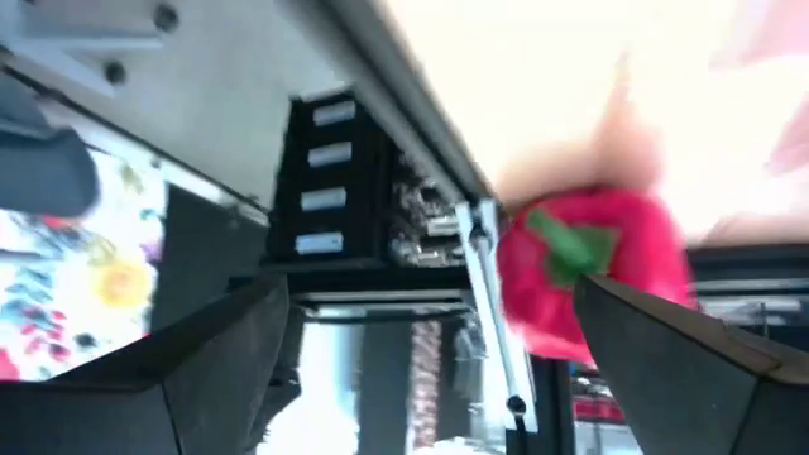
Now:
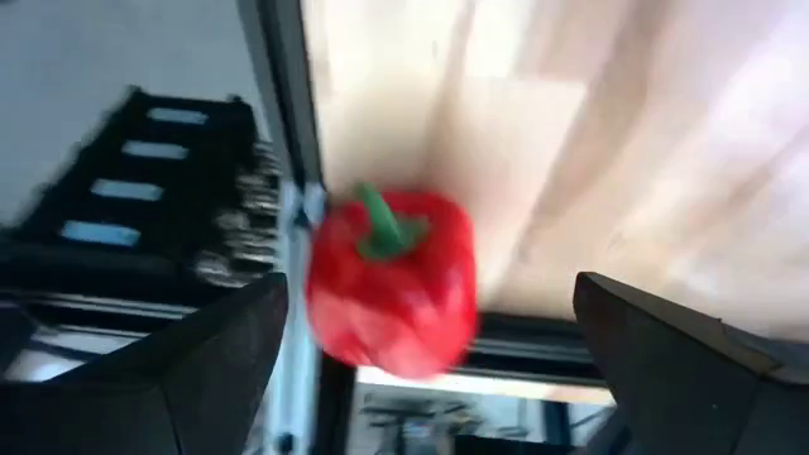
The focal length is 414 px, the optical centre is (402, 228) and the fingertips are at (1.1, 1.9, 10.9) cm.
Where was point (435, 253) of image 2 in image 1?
[630, 260]
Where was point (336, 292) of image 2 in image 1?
[539, 328]
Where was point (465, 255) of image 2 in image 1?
[666, 251]
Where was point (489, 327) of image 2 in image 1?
[707, 267]
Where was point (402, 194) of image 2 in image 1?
[582, 203]
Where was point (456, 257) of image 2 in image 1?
[655, 258]
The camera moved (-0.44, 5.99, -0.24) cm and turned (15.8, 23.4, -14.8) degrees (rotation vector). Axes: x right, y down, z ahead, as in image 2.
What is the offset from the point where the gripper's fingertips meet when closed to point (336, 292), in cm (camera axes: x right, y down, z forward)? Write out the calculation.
Same point in image 1: (539, 328)
Lens distortion: small
Without the rotation = (539, 328) rotated by (-15.8, -23.4, 14.8) degrees = (323, 468)
Parallax in y = 468 - 292 = 176 px
Pixels from centre = 468 - 228 = 240 px
Depth = (focal length * move down - pixels from centre * move ahead) / parallax = (414 * 5.99 - 240 * (-0.24)) / 176 = (2479.86 - (-57.6)) / 176 = 2537.46 / 176 = 14.4 cm
Right of the camera = (x - centre x) * depth / focal length = (336 - 402) * 14.4 / 414 = -2.3 cm
Down from the camera = (y - centre y) * depth / focal length = (292 - 228) * 14.4 / 414 = 2.2 cm
From the fingertips = (right, down, depth) - fingertips = (-2.3, 2.2, 14.4) - (1.1, 1.9, 10.9) = (-3.4, 0.3, 3.5) cm
Would closing now pinch that exact spot? no
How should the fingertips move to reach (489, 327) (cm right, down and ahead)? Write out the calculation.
Same point in image 1: (707, 267)
Lens distortion: small
Without the rotation = (707, 267) rotated by (-15.8, -23.4, 14.8) degrees = (481, 421)
Parallax in y = 421 - 327 = 94 px
Pixels from centre = 421 - 228 = 193 px
Depth = (focal length * move down - pixels from centre * move ahead) / parallax = (414 * 5.99 - 193 * (-0.24)) / 94 = (2479.86 - (-46.32)) / 94 = 2526.18 / 94 = 26.9 cm
Right of the camera = (x - centre x) * depth / focal length = (489 - 402) * 26.9 / 414 = 5.7 cm
Down from the camera = (y - centre y) * depth / focal length = (327 - 228) * 26.9 / 414 = 6.4 cm
From the fingertips = (right, down, depth) - fingertips = (5.7, 6.4, 26.9) - (1.1, 1.9, 10.9) = (4.6, 4.5, 16.0) cm
Would closing now pinch that exact spot? no
